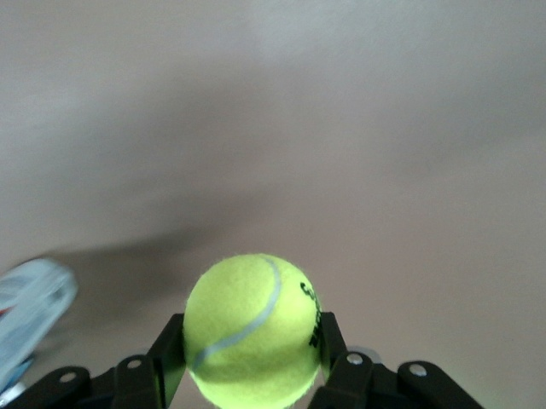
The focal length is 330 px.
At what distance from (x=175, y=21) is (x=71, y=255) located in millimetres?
280

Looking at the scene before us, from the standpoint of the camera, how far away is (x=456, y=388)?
0.312 feet

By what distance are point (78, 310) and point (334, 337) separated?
401mm

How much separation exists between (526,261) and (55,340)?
61.1 centimetres

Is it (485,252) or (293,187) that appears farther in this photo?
(485,252)

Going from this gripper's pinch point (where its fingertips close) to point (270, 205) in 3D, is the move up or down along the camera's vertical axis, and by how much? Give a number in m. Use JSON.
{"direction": "up", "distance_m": 0.060}

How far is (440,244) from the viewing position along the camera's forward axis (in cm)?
38.5

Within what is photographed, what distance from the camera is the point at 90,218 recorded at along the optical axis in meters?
0.360

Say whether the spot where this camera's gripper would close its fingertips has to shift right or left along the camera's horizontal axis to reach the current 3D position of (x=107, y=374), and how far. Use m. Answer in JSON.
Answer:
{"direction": "left", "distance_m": 0.051}

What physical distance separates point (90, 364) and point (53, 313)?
131 mm

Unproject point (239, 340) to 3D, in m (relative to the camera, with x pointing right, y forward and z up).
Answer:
(-0.013, 0.119, -0.049)

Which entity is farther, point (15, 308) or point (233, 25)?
point (15, 308)

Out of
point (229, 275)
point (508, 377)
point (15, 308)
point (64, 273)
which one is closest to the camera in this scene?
point (229, 275)

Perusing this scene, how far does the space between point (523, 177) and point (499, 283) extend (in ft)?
0.469

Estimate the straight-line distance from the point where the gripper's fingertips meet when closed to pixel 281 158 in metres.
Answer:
0.204

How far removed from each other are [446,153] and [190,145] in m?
0.261

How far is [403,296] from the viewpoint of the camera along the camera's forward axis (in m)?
0.418

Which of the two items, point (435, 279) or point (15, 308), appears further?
point (435, 279)

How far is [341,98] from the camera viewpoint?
1.026 ft

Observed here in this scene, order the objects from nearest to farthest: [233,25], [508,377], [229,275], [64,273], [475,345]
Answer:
1. [229,275]
2. [233,25]
3. [64,273]
4. [475,345]
5. [508,377]

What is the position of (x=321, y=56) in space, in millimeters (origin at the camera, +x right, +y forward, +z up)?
(42, 297, 135)

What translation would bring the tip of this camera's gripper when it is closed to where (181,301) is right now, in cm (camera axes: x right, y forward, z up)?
(-10.7, 24.8, -6.0)

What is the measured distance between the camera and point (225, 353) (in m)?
0.119

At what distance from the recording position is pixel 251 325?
121 mm

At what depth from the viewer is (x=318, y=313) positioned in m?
0.144

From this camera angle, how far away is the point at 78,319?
1.380 feet

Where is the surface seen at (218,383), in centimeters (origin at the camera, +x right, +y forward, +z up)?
(-2.1, 12.2, -6.6)
